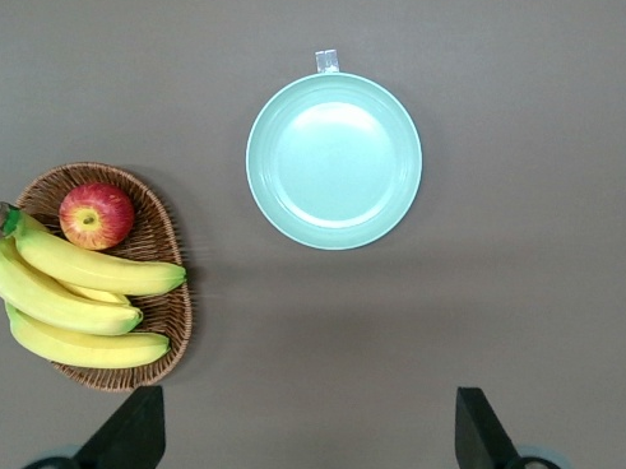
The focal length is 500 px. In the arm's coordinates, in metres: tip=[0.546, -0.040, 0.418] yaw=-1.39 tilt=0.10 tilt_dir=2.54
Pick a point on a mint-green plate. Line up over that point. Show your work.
Mint-green plate: pixel (334, 147)
Where the gripper would land: (358, 208)
Error right in the picture: about -0.027 m
Error up in the picture: about 0.071 m
Picture right, in the arm's axes = (cos(yaw), sin(yaw)) = (cos(-1.39), sin(-1.39)) = (0.180, -0.984)
Picture up, in the arm's axes = (-sin(yaw), cos(yaw)) = (0.984, 0.180)
Move = error right * picture right + error up * picture up = -0.027 * (0.180, -0.984) + 0.071 * (0.984, 0.180) = (0.065, 0.039) m
Goal = tip + move = (0.546, -0.040) + (0.065, 0.039) = (0.611, -0.001) m
Distance to move = sqrt(0.065^2 + 0.039^2) = 0.076 m
Lined up before the move (within 0.02 m)? 0.076 >= 0.02, so no
